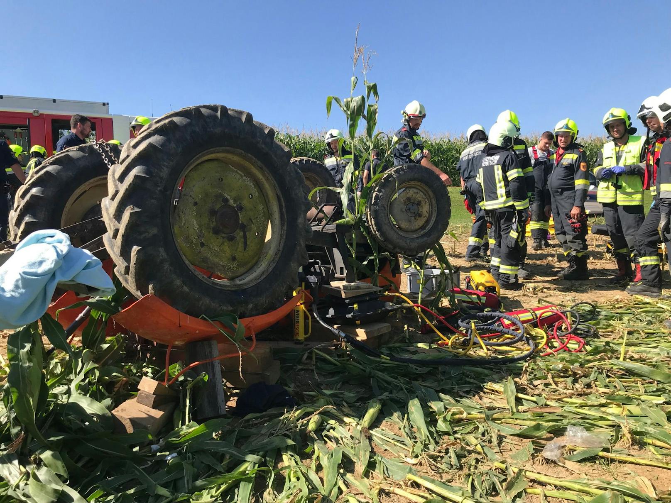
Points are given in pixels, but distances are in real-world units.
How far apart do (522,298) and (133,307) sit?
5.26 meters

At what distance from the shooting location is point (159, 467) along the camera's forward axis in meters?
2.16

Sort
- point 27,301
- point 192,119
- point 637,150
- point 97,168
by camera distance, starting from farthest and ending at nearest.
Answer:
point 637,150, point 97,168, point 192,119, point 27,301

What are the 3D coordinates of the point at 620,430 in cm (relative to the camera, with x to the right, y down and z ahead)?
(156, 98, 253)

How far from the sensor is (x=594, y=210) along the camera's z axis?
460 inches

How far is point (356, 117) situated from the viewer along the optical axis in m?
4.36

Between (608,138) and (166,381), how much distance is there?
274 inches

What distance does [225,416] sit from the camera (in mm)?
2633

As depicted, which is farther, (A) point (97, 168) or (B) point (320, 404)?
(A) point (97, 168)

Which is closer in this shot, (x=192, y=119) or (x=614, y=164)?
(x=192, y=119)

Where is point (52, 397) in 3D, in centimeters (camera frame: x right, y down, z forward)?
(-138, 71, 226)

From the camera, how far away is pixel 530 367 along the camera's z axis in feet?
11.4

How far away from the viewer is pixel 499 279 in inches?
263

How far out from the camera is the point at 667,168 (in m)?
5.18

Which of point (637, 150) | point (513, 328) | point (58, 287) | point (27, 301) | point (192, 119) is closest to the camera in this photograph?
point (27, 301)

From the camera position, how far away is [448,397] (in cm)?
296

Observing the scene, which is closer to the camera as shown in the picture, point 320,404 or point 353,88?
point 320,404

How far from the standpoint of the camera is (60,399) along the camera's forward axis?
228cm

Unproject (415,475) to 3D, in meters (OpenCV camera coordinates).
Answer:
(0.38, 1.05, 2.17)

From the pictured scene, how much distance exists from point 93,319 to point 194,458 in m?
0.96

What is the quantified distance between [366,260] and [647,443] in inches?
103

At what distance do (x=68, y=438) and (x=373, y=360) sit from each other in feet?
6.80

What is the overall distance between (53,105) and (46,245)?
1139 cm
